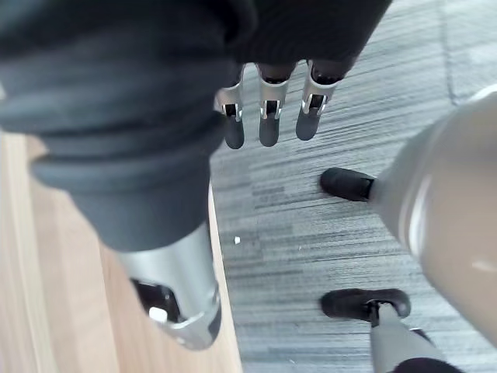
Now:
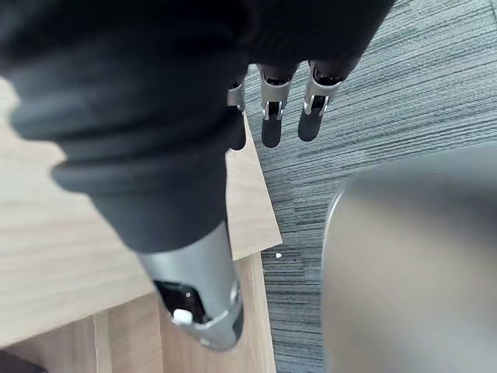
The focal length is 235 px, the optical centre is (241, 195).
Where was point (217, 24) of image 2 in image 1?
on the gripper
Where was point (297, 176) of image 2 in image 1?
[255, 159]
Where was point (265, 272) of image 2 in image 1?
[224, 257]
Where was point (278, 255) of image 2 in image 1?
[237, 240]
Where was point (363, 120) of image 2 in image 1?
hidden
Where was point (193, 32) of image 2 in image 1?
on the gripper
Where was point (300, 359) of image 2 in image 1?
[261, 337]
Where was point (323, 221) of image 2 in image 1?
[280, 203]
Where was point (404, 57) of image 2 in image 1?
hidden
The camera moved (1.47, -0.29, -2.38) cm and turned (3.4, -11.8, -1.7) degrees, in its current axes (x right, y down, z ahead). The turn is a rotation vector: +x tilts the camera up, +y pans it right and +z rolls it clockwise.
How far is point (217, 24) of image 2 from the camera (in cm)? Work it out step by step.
Same point in image 1: it moves with the camera, so can't triangulate
Depth ≈ 4.3 cm
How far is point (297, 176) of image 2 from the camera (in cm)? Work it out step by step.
Same point in image 1: (255, 159)
Lens distortion: small
With the camera's turn undone = (255, 159) rotated by (-3.4, 11.8, 1.7) degrees = (306, 173)
Disparity in x = 306 − 297 = 9 px, too small to triangulate
Depth ≈ 64.5 cm
